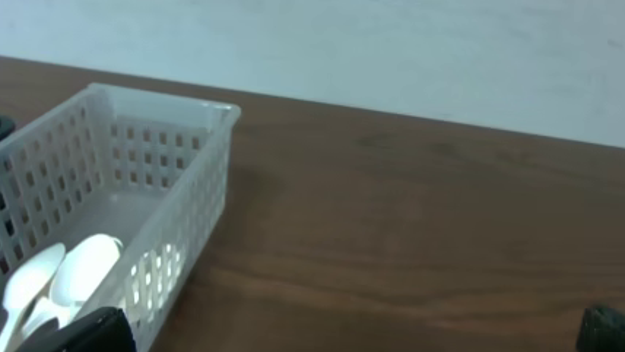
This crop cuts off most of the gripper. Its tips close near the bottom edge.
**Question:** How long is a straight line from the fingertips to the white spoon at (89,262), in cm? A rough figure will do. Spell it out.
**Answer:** twenty-six centimetres

